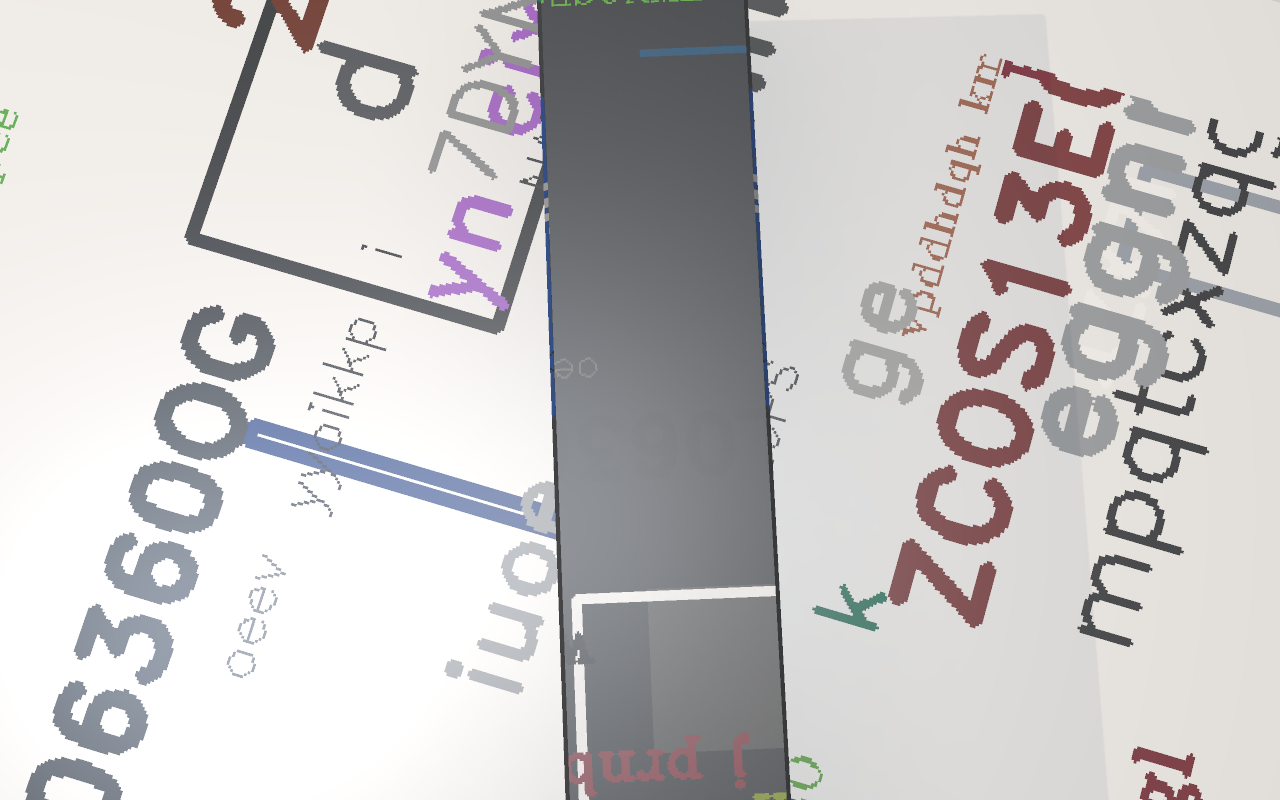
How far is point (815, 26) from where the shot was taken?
17.90 inches

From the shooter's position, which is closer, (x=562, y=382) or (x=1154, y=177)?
(x=562, y=382)

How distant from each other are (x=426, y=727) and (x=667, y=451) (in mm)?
79

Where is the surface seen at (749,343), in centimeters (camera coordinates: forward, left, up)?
(39.8, -2.0, 1.0)

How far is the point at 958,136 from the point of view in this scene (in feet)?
1.48

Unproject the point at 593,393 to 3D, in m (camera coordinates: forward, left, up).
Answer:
(0.396, 0.008, 0.001)

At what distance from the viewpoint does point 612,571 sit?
1.281 feet

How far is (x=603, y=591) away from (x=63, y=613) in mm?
115

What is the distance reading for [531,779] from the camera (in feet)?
1.40

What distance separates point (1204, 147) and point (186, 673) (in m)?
0.23

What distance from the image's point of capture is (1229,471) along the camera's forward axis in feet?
1.44

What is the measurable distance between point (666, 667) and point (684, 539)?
2.3cm

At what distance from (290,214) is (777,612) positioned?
0.13 m

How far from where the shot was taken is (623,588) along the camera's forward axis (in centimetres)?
39.0

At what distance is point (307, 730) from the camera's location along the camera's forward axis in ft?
1.40

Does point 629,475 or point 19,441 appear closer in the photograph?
point 629,475

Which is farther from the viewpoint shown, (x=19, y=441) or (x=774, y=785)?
(x=19, y=441)

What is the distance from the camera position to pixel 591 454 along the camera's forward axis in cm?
39.4

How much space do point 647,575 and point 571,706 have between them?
27 mm

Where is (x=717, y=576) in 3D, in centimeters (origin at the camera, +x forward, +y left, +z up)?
(39.0, -1.4, -3.1)

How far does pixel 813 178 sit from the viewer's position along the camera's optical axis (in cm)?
44.9
